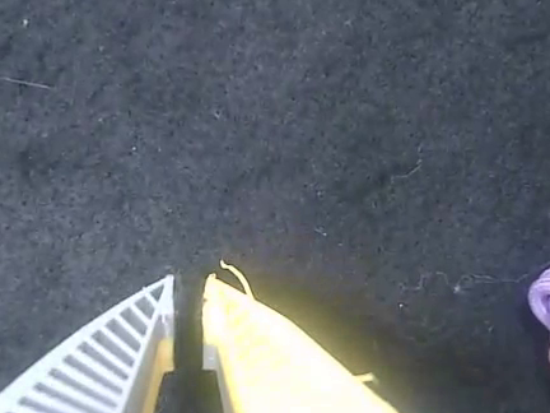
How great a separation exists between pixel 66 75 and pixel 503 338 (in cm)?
11.6

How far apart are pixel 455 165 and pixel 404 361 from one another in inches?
1.80

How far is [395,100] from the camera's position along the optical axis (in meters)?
0.138

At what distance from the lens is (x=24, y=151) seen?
5.39 inches

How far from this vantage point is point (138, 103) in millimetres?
137

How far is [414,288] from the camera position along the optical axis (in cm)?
12.8

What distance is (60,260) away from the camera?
0.448 ft

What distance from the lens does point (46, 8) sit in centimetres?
13.7

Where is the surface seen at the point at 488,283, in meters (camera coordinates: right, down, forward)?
(0.046, 0.017, 0.130)

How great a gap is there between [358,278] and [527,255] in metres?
0.039

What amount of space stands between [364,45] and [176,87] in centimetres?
4.6

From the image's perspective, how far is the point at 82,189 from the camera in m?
0.137

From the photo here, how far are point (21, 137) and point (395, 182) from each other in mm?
90

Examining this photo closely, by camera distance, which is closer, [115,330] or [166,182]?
[115,330]

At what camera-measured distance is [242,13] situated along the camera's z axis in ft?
0.452

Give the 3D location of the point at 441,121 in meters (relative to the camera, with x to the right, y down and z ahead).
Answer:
(0.038, -0.020, 0.137)

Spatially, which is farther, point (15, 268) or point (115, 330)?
point (15, 268)

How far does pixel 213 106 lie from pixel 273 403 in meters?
0.074

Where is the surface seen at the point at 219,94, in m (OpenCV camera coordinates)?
(-0.013, -0.027, 0.138)

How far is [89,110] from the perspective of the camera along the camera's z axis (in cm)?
13.7

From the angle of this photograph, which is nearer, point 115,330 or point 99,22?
point 115,330
